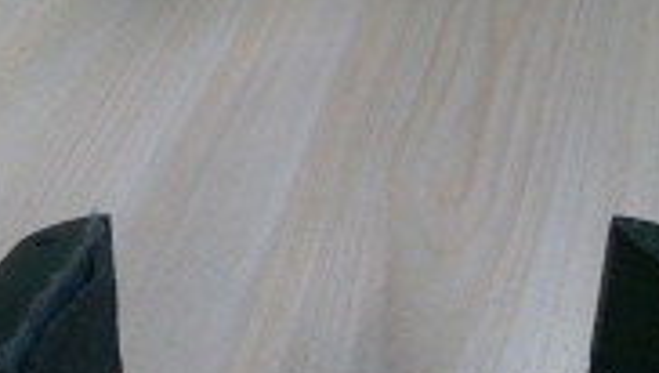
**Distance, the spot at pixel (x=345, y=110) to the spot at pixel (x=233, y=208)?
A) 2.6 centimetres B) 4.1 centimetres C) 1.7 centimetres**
B

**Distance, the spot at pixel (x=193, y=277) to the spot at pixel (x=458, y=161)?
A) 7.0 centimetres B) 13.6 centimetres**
A

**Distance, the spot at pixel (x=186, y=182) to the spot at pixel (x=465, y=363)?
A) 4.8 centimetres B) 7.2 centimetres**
B

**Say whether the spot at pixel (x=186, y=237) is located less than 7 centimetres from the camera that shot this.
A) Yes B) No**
B

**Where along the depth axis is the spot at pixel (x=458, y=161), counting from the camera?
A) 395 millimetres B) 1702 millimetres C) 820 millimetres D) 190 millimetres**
D

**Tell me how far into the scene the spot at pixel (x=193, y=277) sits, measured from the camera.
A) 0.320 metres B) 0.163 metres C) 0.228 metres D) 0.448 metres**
B

